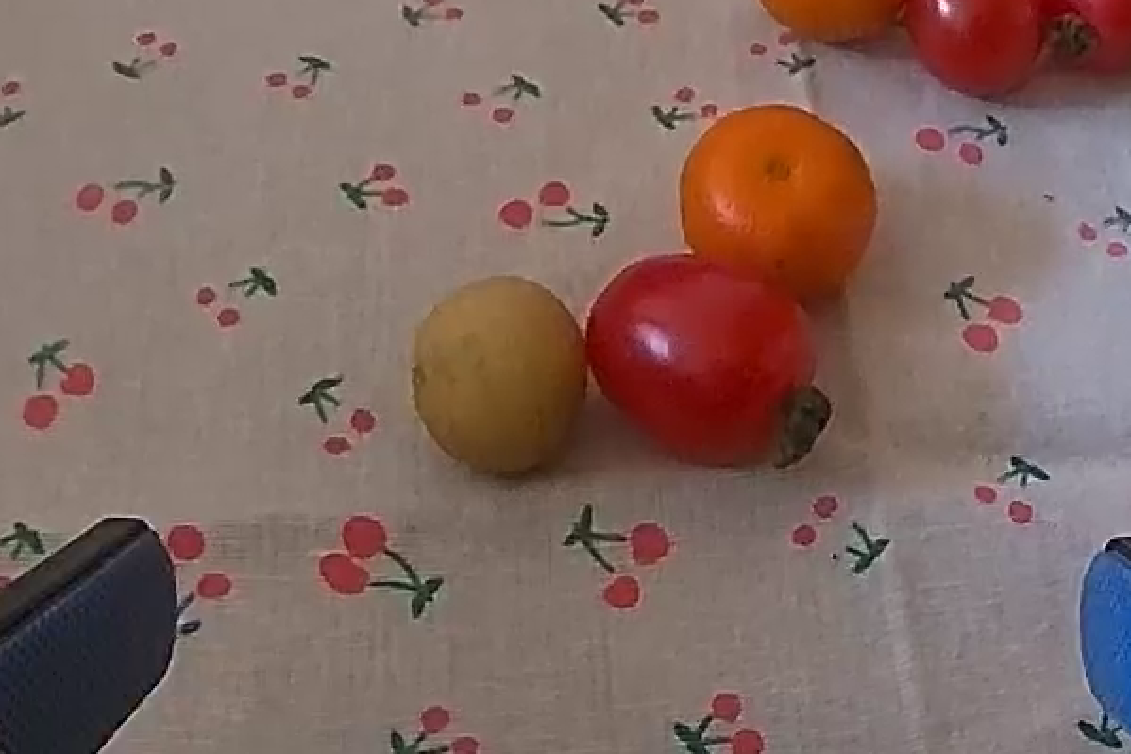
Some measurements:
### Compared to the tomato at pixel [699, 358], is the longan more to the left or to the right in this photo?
left

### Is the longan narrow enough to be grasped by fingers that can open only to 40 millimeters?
yes

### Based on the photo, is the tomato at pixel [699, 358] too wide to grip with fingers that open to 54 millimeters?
no

